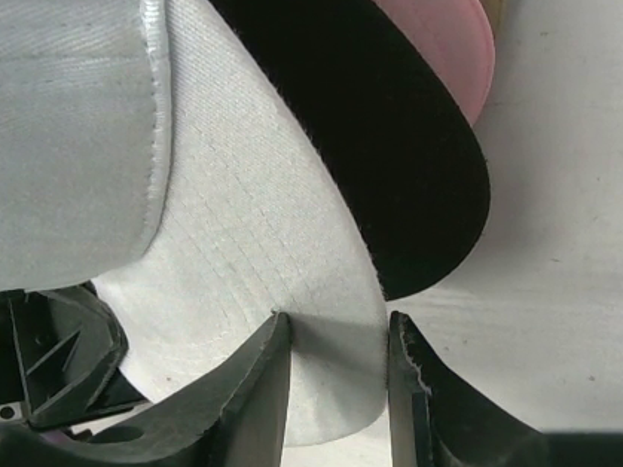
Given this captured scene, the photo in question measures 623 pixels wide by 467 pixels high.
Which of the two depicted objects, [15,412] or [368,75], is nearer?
[368,75]

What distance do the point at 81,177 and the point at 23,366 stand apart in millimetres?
175

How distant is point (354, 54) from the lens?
0.150m

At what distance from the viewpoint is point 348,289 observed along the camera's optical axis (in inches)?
5.51

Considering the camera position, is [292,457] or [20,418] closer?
[20,418]

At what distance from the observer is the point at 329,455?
321 millimetres

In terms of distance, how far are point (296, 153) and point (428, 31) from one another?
65 millimetres

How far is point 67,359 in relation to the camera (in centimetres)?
27.5

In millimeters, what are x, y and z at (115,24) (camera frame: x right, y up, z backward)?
(-40, 43, -126)

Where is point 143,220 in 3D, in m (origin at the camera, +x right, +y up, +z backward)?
(-0.043, 0.003, -0.157)

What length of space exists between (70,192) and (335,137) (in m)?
0.067

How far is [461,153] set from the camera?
0.163 metres

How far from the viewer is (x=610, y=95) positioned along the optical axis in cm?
17.9

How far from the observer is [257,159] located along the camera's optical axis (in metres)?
0.136

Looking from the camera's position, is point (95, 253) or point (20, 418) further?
point (20, 418)

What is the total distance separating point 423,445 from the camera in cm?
7.1

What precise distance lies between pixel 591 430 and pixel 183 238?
0.532 ft

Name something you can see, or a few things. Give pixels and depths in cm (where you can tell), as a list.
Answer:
- pink brim [431, 17]: 16.5 cm
- black brim [379, 136]
